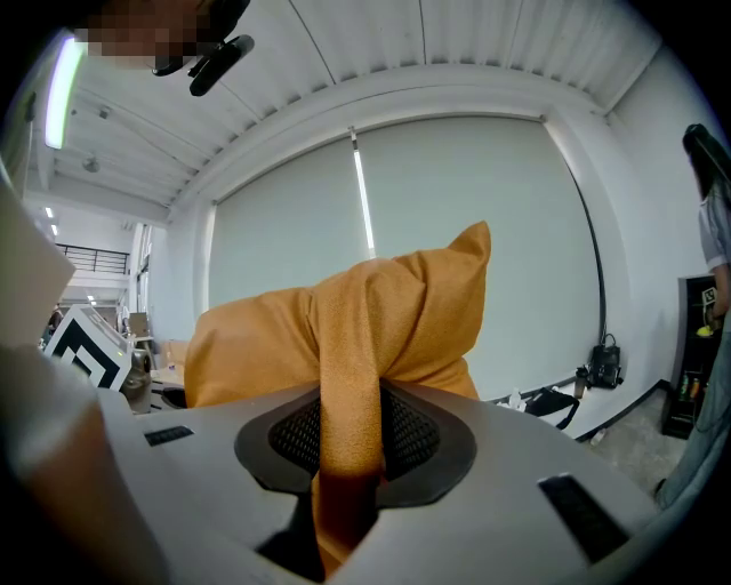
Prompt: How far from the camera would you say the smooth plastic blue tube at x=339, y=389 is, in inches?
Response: I can't spot any smooth plastic blue tube.

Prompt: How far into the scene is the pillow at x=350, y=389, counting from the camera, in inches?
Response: 3.3 inches

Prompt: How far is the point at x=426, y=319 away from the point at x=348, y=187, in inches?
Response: 49.3 inches

